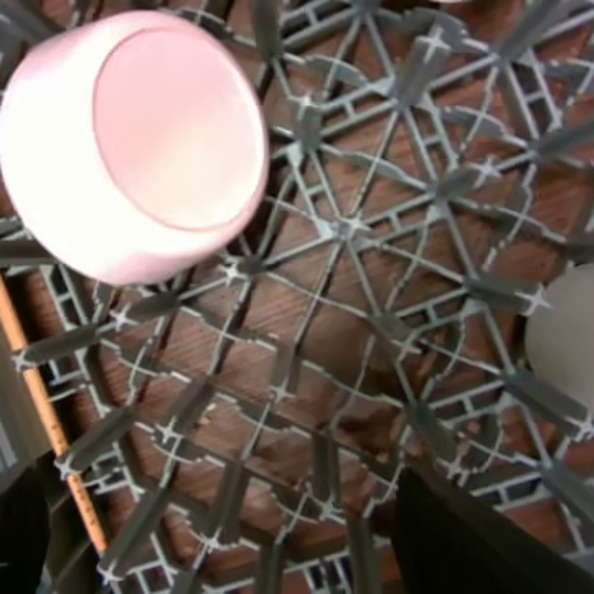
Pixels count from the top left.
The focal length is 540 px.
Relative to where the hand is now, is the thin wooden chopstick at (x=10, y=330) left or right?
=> left
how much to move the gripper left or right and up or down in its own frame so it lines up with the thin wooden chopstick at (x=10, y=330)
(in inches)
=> left by 4.9 and down by 3.1
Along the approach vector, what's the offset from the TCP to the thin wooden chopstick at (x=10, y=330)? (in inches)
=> 8.0
